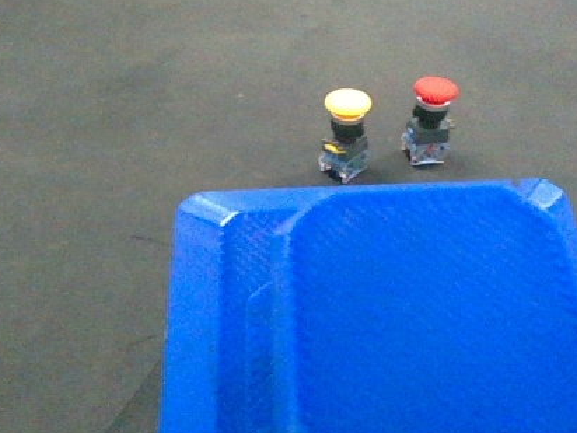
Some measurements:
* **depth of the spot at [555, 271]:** 6.3 centimetres.
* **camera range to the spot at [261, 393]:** 6.2 centimetres.
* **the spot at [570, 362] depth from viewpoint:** 6.0 centimetres.
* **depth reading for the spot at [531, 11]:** 87.3 centimetres.
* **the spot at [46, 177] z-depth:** 53.5 centimetres.
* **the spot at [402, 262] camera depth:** 6.6 centimetres.
